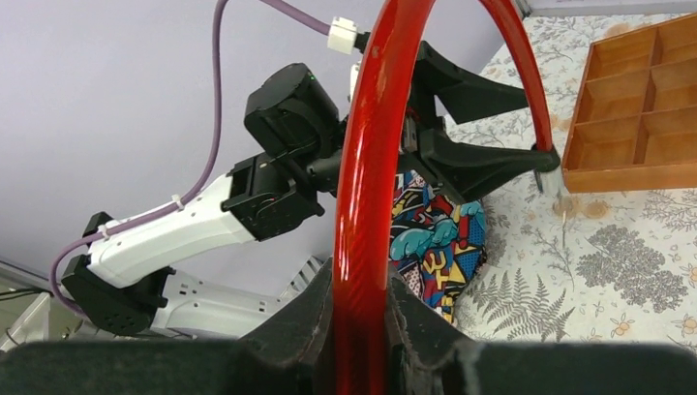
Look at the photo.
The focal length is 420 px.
(1) how far away is the point at (x=298, y=94) from the camera in this shot
A. 22.4 centimetres
B. 34.1 centimetres
Solution: B. 34.1 centimetres
(2) How far from the camera would you say the point at (x=121, y=244) is?
A. 129.3 centimetres
B. 75.4 centimetres
C. 44.0 centimetres
D. 25.6 centimetres
Solution: C. 44.0 centimetres
(3) From the viewpoint of this shot, is the point at (x=520, y=135) under 110 centimetres away?
A. Yes
B. No
Solution: A. Yes
(4) Which is further off, the point at (x=43, y=292) or the point at (x=576, y=169)?
A. the point at (x=43, y=292)
B. the point at (x=576, y=169)
Solution: A. the point at (x=43, y=292)
(5) If I'm looking through this camera, how far away is the point at (x=172, y=318)?
A. 17.2 centimetres
B. 10.0 centimetres
C. 51.7 centimetres
D. 29.9 centimetres
Solution: C. 51.7 centimetres
(6) The point at (x=250, y=293) — depth?
A. 96.0 centimetres
B. 57.7 centimetres
C. 34.7 centimetres
Solution: B. 57.7 centimetres
